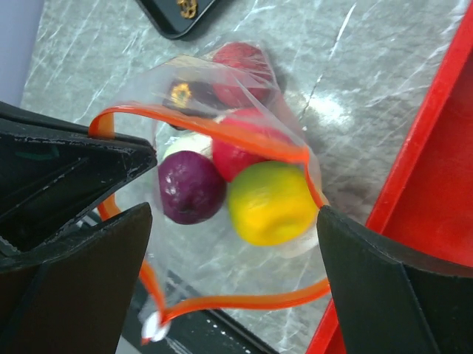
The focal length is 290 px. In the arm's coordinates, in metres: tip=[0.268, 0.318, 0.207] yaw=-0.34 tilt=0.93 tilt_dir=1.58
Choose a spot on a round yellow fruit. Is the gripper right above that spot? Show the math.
Round yellow fruit: pixel (273, 209)
Spot straight below the gripper: (273, 199)
Gap right in the picture ~ 0.000 m
Gap up in the picture ~ -0.008 m
Picture right, in the arm's axes = (cos(yaw), sin(yaw)) = (cos(-0.34), sin(-0.34)) = (0.943, -0.333)
Picture up, in the arm's axes = (-sin(yaw), cos(yaw)) = (0.333, 0.943)
Move = gap right * picture right + gap up * picture up = 0.000 * (0.943, -0.333) + (-0.008) * (0.333, 0.943) = (-0.003, -0.008) m
New position = tip + move = (0.268, 0.318) + (-0.003, -0.008) = (0.265, 0.310) m
Distance to move = sqrt((-0.003)**2 + (-0.008)**2) = 0.009 m
Lined up (within 0.02 m)? 0.009 < 0.02, so yes
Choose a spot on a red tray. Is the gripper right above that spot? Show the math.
Red tray: pixel (423, 209)
Spot straight below the gripper: (273, 199)
Gap right in the picture ~ 0.105 m
Gap up in the picture ~ -0.018 m
Picture right, in the arm's axes = (cos(yaw), sin(yaw)) = (cos(-0.34), sin(-0.34)) = (0.943, -0.333)
Picture up, in the arm's axes = (-sin(yaw), cos(yaw)) = (0.333, 0.943)
Move = gap right * picture right + gap up * picture up = 0.105 * (0.943, -0.333) + (-0.018) * (0.333, 0.943) = (0.093, -0.052) m
New position = tip + move = (0.268, 0.318) + (0.093, -0.052) = (0.361, 0.266) m
Distance to move = sqrt(0.093**2 + (-0.052)**2) = 0.107 m
Lined up (within 0.02 m)? 0.107 >= 0.02, so no
